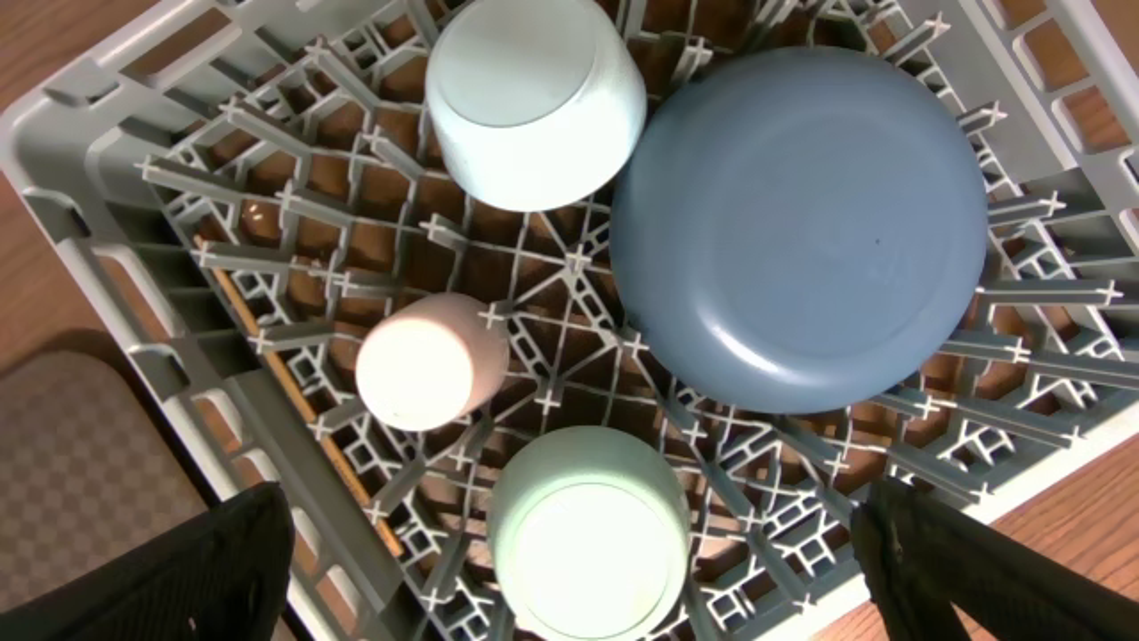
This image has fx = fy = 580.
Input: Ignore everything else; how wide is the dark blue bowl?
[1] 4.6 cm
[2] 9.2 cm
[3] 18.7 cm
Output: 3
